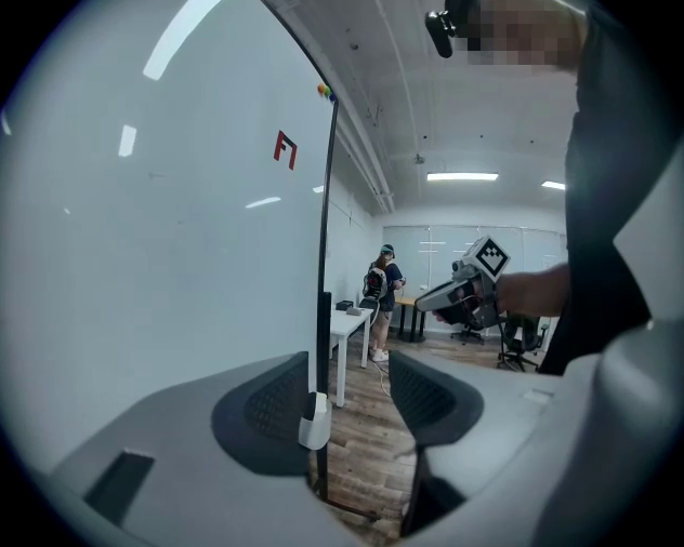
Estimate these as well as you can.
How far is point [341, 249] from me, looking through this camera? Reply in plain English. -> Estimated at 8.1 feet.
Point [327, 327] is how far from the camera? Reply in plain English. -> About 1.2 feet.
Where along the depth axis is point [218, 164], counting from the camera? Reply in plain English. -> 0.4 feet, roughly.
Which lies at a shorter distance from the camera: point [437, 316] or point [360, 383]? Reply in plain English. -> Point [437, 316], by the look of it.
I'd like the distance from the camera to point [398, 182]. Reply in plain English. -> It's about 11.5 feet away.
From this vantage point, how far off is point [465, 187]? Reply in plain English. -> About 9.8 feet.
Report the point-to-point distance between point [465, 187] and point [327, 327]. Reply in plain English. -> Estimated: 14.6 feet.
